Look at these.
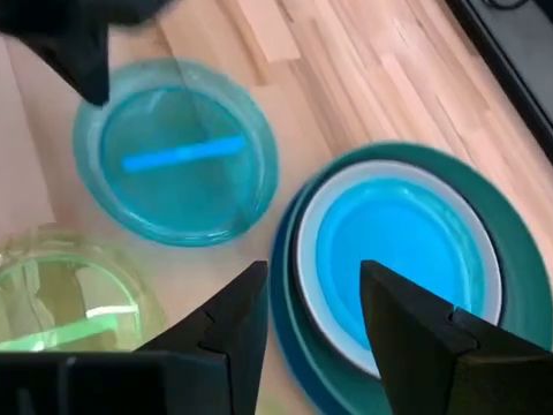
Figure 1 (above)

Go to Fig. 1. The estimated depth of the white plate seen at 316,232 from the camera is 11.9 inches.
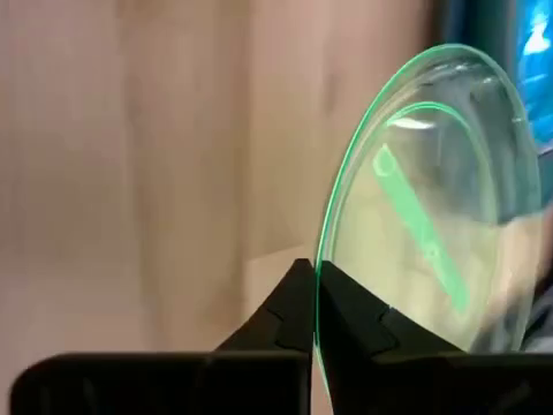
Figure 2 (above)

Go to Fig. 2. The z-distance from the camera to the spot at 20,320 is 4.1 inches.
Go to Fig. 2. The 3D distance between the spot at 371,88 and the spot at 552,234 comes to 18.4 inches.
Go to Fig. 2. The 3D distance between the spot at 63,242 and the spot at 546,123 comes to 12.5 inches.
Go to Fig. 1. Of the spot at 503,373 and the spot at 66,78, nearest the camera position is the spot at 503,373.
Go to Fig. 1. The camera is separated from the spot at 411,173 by 13.6 inches.
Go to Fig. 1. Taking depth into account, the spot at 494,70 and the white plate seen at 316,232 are 14.6 inches apart.
